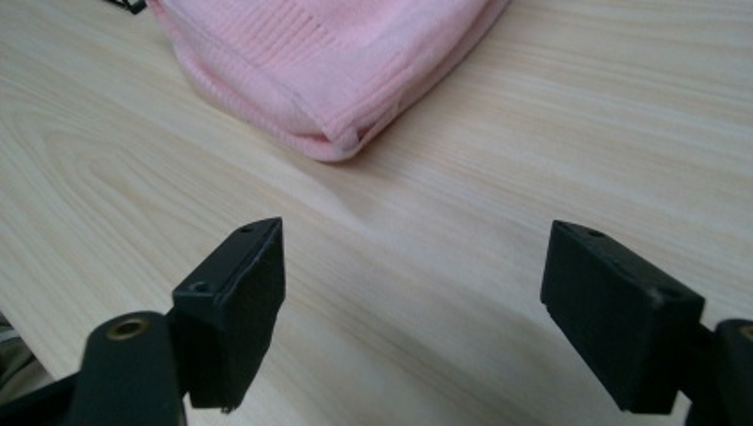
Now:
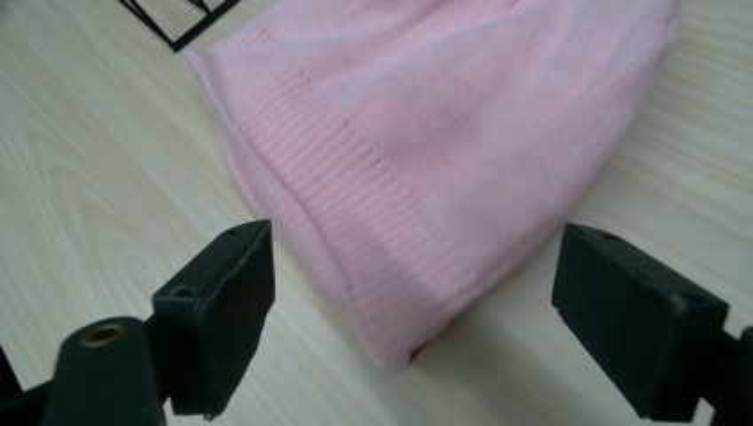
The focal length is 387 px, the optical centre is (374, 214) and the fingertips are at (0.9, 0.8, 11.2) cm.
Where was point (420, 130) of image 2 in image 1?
out of view
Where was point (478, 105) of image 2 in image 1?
out of view
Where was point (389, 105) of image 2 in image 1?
out of view
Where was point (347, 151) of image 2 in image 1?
[290, 21]
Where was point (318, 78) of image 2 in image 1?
out of view
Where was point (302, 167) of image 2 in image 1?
[253, 41]
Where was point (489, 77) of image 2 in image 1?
out of view
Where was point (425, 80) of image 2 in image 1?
out of view
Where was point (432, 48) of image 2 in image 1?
out of view
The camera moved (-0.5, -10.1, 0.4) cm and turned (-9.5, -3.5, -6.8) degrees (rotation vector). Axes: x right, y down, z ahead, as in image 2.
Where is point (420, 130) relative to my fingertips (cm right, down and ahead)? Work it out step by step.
Match in image 1: out of view, so can't triangulate
Depth: about 16.2 cm
Right of the camera = (x - centre x) * depth / focal length = (420 - 374) * 16.2 / 387 = 1.9 cm
Down from the camera = (y - centre y) * depth / focal length = (130 - 214) * 16.2 / 387 = -3.5 cm
Offset = (right, down, depth) - fingertips = (1.9, -3.5, 16.2) - (0.9, 0.8, 11.2) = (1.0, -4.3, 5.0) cm
Between the fingers? no
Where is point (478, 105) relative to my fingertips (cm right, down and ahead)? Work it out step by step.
Match in image 1: out of view, so can't triangulate
Depth: about 16.1 cm
Right of the camera = (x - centre x) * depth / focal length = (478 - 374) * 16.1 / 387 = 4.3 cm
Down from the camera = (y - centre y) * depth / focal length = (105 - 214) * 16.1 / 387 = -4.5 cm
Offset = (right, down, depth) - fingertips = (4.3, -4.5, 16.1) - (0.9, 0.8, 11.2) = (3.4, -5.3, 4.9) cm
Between the fingers? no
